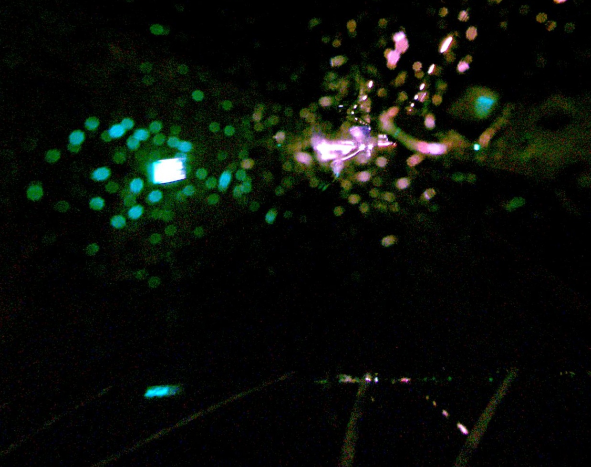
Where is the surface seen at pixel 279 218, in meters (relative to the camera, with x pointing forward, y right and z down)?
(10.64, -0.35, -0.37)

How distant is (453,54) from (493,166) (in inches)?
492

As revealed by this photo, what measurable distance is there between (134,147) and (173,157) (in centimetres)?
80

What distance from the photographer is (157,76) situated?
6.04m

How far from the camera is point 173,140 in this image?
265 inches

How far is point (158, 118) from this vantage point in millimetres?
6167

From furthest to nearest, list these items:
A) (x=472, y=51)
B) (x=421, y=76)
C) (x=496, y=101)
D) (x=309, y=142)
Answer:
(x=496, y=101)
(x=309, y=142)
(x=421, y=76)
(x=472, y=51)

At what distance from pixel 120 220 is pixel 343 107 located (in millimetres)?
32002

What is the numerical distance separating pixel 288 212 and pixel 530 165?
12.0m

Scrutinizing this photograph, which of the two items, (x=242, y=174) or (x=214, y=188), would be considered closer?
(x=214, y=188)

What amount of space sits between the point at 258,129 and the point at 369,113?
37.4 m

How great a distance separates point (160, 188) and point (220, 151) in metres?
2.63

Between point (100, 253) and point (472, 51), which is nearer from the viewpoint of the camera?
point (100, 253)

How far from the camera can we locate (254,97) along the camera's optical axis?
10.9 meters

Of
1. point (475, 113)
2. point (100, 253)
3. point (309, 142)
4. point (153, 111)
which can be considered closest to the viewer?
point (100, 253)

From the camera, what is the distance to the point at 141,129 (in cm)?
587

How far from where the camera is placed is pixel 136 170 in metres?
5.78

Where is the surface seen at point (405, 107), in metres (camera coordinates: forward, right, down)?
(35.90, 9.50, -10.88)

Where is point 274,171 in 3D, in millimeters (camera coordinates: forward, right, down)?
(13434, -621, -1873)

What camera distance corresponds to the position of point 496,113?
22.9 meters

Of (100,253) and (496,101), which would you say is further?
(496,101)

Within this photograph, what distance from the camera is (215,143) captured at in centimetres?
840

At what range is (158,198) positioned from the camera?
20.6ft
